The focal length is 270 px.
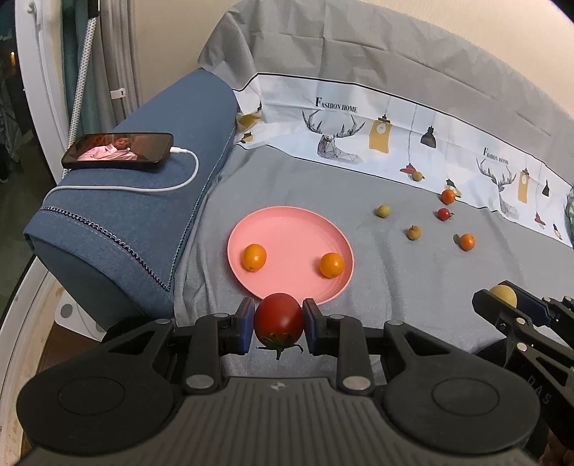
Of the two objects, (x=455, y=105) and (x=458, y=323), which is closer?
(x=458, y=323)

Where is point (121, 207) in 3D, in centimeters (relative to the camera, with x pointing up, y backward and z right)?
(3.7, -26.4, -18.2)

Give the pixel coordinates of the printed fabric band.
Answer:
(395, 133)

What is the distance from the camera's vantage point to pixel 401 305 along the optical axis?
392 millimetres

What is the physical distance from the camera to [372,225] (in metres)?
0.518

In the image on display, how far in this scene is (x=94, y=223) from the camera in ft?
0.776

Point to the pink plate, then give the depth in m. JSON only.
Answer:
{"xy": [287, 229], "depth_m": 0.464}

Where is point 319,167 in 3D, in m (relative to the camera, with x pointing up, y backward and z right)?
(0.178, -0.630, 0.096)

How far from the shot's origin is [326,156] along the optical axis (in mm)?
664

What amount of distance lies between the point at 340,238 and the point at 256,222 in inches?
5.79

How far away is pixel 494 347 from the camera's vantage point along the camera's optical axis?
33.3cm

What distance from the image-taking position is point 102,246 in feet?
0.754

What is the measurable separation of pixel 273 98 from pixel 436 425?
78.2cm

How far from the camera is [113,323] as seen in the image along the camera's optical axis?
1.079 ft

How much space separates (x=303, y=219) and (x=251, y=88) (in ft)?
1.330

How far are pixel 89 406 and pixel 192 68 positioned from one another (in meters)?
1.066

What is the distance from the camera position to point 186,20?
662 mm

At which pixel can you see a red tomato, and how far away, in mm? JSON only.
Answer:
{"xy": [279, 316], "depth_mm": 134}

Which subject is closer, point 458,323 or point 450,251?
point 458,323

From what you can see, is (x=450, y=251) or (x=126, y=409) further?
(x=450, y=251)
